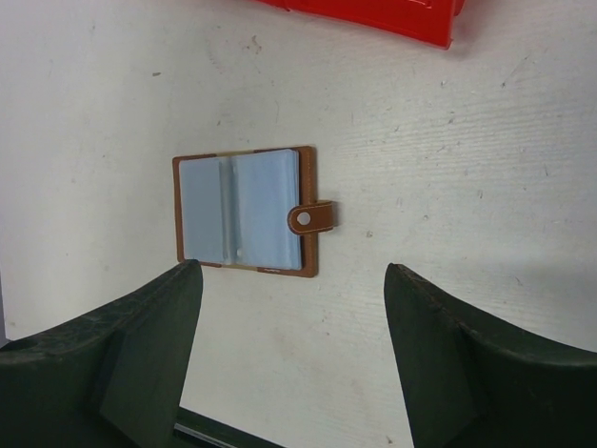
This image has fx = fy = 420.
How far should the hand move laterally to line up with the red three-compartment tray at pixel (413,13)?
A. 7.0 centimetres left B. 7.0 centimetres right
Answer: B. 7.0 centimetres right
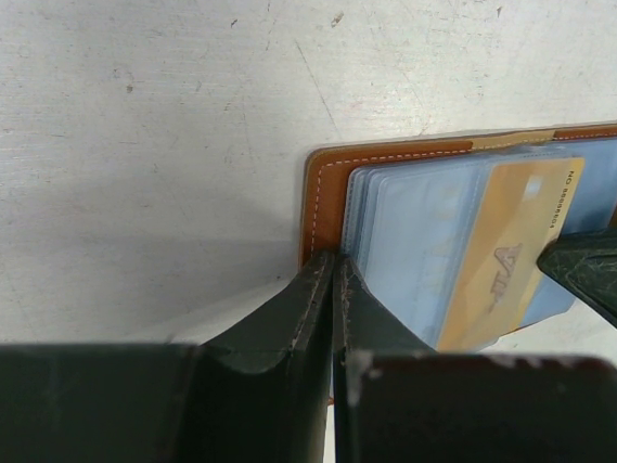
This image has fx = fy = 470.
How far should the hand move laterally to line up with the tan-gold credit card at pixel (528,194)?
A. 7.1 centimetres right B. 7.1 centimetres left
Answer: A. 7.1 centimetres right
